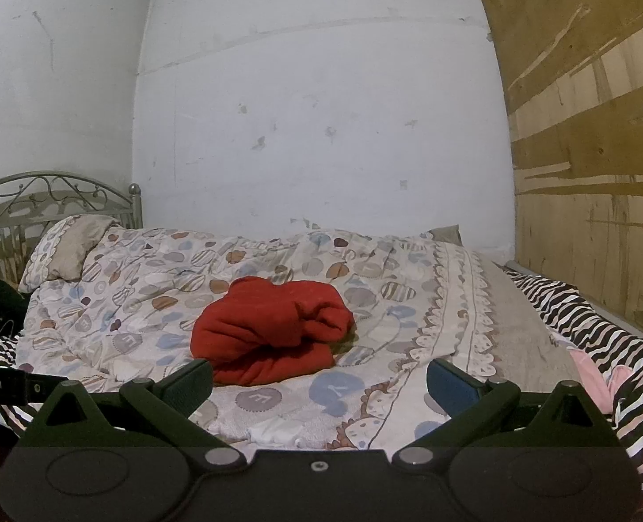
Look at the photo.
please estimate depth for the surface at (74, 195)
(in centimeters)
around 145.2 cm
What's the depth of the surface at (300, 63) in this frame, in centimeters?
around 165.0 cm
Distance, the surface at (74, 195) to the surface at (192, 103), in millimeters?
around 918 mm
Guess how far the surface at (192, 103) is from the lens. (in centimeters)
around 181.3 cm
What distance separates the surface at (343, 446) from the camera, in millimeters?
around 244 mm
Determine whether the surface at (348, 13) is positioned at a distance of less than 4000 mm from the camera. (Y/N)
Y
